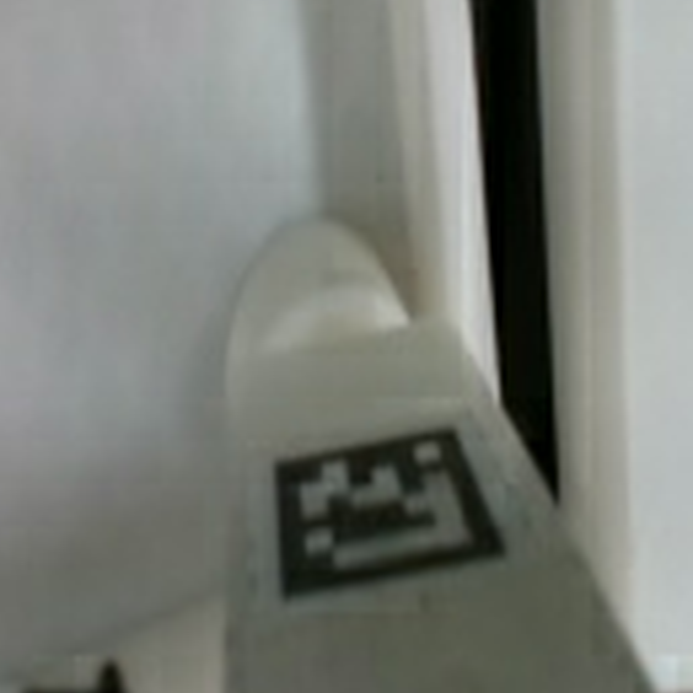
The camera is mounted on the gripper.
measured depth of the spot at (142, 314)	150 mm
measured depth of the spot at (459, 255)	146 mm
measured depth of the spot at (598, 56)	130 mm
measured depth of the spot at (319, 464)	93 mm
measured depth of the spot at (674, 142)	134 mm
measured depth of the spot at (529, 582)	73 mm
